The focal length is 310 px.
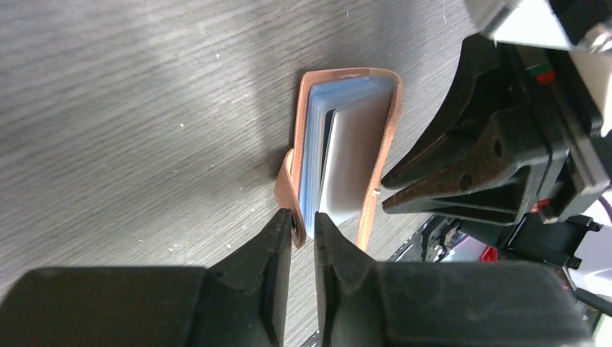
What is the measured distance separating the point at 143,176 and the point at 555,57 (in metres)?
0.171

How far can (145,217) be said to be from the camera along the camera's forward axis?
0.454ft

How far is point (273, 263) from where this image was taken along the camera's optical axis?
0.081m

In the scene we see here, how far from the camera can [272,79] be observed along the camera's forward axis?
0.502ft

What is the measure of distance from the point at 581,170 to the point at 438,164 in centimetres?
7.7

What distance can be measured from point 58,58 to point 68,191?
0.154ft

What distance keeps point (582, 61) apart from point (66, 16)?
17.5 cm

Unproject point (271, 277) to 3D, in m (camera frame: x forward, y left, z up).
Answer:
(0.075, 0.008, -0.024)

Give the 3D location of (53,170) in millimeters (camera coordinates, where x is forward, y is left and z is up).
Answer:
(108, 88, 2)

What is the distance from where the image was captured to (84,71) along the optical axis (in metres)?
0.103

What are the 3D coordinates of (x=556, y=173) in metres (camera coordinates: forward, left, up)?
(0.121, -0.099, 0.001)

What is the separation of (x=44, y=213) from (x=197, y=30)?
88 millimetres

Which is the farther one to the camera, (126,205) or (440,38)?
(440,38)

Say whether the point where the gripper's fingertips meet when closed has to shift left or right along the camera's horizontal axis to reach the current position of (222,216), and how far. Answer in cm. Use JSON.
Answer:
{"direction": "left", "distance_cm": 4.2}

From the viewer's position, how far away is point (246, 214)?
17.8 centimetres

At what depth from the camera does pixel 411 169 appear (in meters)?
0.196

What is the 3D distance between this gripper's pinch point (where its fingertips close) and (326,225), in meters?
0.036

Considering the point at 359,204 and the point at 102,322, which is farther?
the point at 359,204

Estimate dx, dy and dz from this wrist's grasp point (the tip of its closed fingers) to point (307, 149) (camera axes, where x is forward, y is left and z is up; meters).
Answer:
(0.032, -0.003, 0.033)

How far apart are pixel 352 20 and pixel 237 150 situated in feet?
0.315

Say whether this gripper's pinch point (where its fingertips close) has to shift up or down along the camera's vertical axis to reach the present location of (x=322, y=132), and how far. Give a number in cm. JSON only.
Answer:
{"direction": "up", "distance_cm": 4.2}

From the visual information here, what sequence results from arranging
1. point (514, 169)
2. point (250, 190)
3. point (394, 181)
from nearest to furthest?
point (514, 169) < point (250, 190) < point (394, 181)

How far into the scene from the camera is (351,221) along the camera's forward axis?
0.268m

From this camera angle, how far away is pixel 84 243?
0.410 feet

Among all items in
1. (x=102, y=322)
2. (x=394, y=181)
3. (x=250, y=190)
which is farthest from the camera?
(x=394, y=181)

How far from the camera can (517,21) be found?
78 millimetres

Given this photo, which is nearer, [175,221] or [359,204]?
[175,221]
